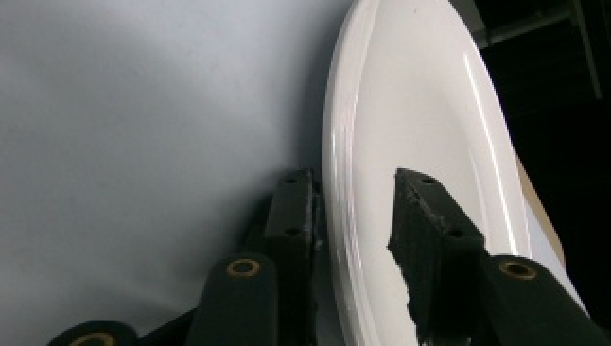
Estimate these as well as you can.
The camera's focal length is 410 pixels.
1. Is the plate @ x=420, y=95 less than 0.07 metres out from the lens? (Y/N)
N
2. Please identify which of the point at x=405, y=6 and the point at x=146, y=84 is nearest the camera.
point at x=146, y=84
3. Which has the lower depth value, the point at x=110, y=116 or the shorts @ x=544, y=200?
not in the image
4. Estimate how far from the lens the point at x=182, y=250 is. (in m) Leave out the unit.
0.089
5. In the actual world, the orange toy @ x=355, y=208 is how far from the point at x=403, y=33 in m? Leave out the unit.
orange toy not found
